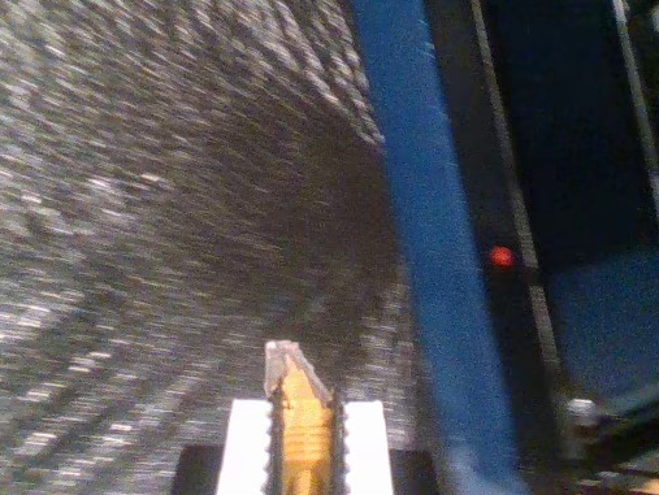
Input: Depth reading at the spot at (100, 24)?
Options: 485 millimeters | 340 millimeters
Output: 340 millimeters
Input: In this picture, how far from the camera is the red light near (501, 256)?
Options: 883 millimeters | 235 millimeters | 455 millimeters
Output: 455 millimeters
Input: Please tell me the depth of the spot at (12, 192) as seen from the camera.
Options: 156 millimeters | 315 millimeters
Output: 315 millimeters
